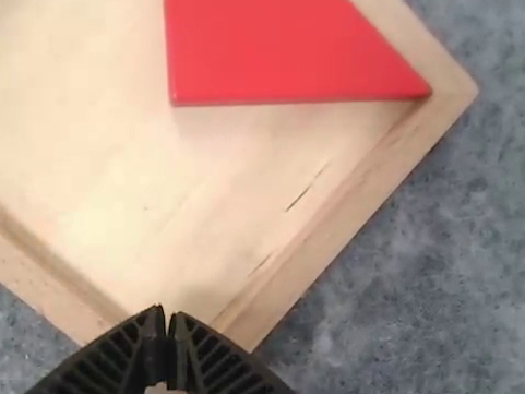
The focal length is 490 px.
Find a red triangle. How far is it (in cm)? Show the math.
Location: (282, 44)
Opposite edges: (166, 45), (385, 39)
Size in the image = √((385 - 166)² + (45 - 39)²) = 219 px
Real size ≈ 5.6 cm
Distance = focal length · real size / size in the image = 490 · 5.6 / 219 = 12.5 cm
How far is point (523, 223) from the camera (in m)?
0.149
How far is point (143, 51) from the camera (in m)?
0.129
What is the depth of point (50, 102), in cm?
12.7
